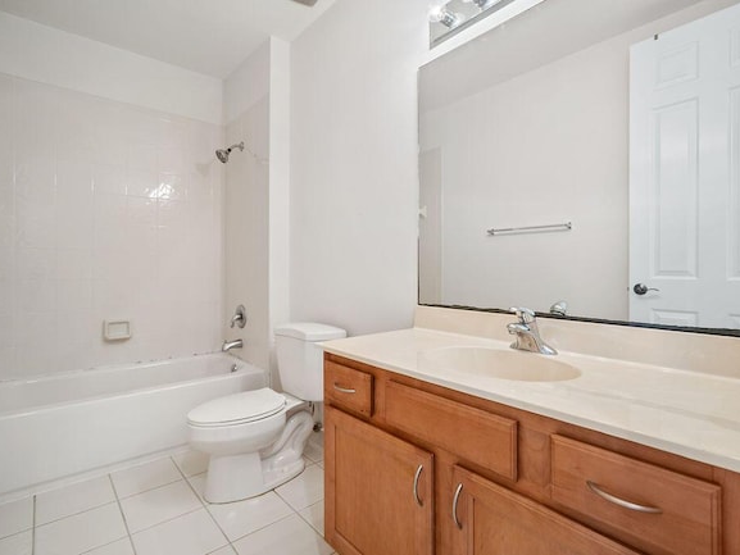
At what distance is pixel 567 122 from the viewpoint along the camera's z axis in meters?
1.20

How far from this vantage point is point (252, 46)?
2.43 meters

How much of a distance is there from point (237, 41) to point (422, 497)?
8.98 feet

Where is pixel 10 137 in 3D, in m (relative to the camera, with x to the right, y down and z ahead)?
(-2.11, -0.82, 2.07)

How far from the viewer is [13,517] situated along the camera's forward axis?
1.48 m

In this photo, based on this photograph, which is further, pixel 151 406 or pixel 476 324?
pixel 151 406

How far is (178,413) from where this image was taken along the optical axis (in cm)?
204

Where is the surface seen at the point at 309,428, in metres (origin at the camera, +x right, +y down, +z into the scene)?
(-0.34, 0.83, 2.01)

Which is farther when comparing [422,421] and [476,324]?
[476,324]

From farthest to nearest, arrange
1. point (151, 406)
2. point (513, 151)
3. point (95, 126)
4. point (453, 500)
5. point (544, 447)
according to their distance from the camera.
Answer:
point (95, 126)
point (151, 406)
point (513, 151)
point (453, 500)
point (544, 447)

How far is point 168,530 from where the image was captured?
1.43 metres

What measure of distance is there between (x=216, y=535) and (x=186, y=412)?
85 cm

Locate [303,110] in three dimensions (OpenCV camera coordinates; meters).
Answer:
(-0.42, -1.04, 2.26)

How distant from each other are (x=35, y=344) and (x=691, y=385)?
3046 millimetres

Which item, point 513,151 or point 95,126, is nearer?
point 513,151

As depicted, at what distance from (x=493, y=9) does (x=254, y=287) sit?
1.97 m

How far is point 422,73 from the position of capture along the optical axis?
1.59m

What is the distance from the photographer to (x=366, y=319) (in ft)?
6.08

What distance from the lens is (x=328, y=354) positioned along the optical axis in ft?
4.18

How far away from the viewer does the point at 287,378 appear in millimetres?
1953

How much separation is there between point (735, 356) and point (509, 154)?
85 centimetres

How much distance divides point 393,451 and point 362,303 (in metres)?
0.92

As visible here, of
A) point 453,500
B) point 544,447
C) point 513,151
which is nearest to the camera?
point 544,447
